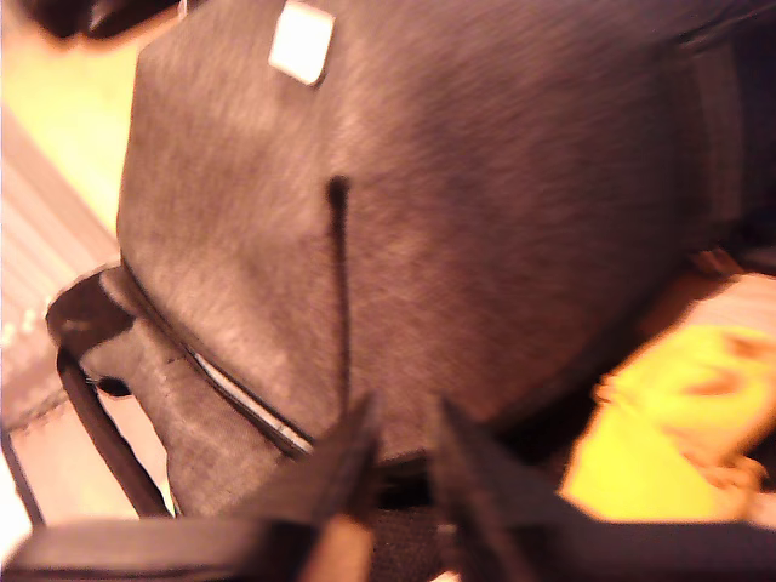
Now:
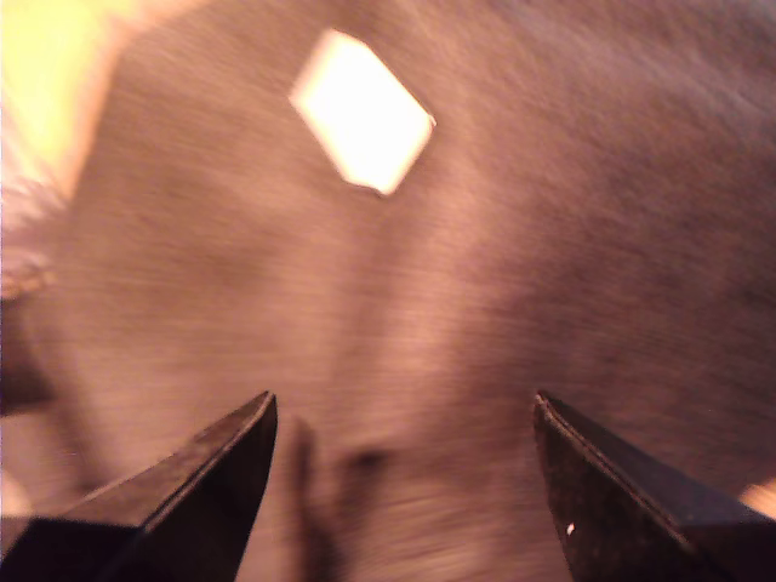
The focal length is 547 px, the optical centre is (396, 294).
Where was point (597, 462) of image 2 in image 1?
on the gripper
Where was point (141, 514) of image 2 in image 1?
on the gripper
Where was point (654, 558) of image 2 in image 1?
on the gripper
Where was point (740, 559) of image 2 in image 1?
on the gripper
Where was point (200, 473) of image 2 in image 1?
on the gripper
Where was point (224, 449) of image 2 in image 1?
on the gripper
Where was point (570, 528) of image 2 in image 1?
on the gripper
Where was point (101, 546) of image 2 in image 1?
on the gripper
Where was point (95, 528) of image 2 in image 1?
on the gripper
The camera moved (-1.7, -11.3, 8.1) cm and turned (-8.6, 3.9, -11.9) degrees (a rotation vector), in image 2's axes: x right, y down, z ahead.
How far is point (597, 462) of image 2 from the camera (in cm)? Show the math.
Same point in image 1: it moves with the camera, so can't triangulate
Depth ≈ 9.8 cm
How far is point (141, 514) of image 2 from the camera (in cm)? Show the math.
Same point in image 1: it moves with the camera, so can't triangulate
Depth ≈ 7.9 cm
